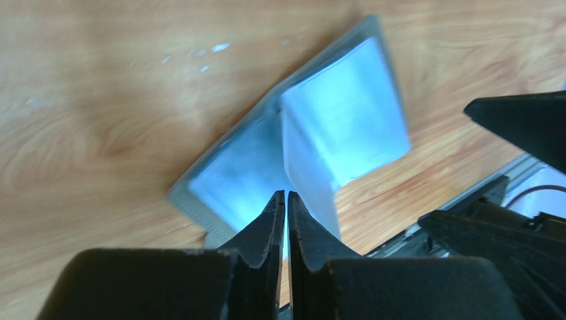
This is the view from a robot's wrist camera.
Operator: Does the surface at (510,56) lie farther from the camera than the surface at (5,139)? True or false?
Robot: True.
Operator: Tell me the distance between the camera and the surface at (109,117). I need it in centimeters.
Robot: About 12.6 cm.
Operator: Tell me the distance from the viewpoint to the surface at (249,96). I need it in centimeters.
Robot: About 16.1 cm.
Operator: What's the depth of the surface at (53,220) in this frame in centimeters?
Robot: About 12.8 cm.
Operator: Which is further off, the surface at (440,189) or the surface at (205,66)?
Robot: The surface at (440,189).
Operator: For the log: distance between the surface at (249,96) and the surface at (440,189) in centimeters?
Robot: About 28.2 cm.
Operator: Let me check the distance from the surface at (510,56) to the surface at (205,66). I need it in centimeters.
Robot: About 35.5 cm.
